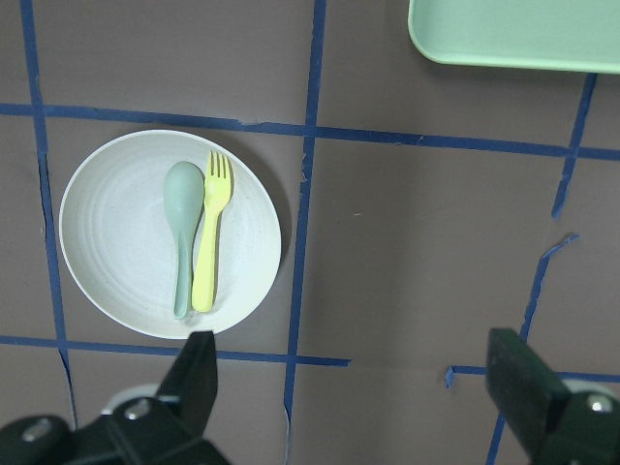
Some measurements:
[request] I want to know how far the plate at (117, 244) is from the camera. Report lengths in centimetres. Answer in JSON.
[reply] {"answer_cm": 43.2}
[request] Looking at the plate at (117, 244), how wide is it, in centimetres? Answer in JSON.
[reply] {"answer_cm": 20.0}
